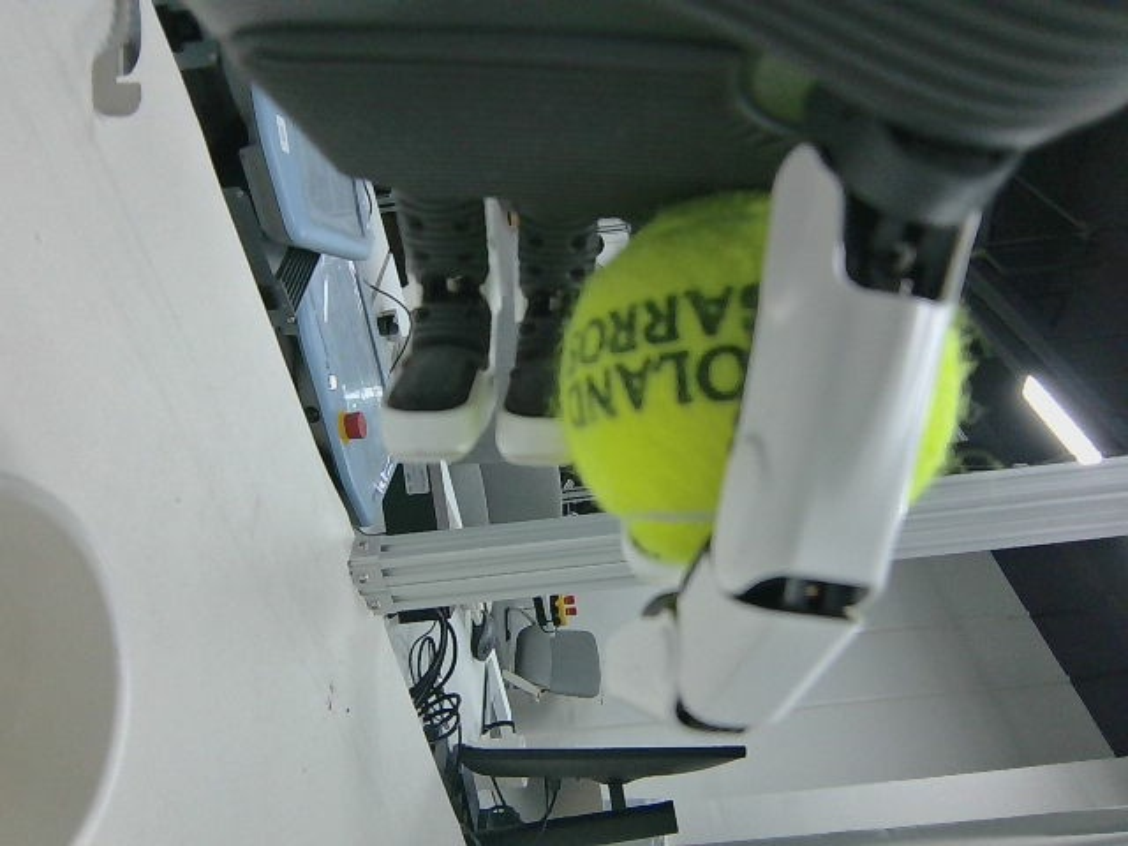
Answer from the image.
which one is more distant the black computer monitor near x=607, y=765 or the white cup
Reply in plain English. For the black computer monitor near x=607, y=765 versus the white cup, the deeper object is the black computer monitor.
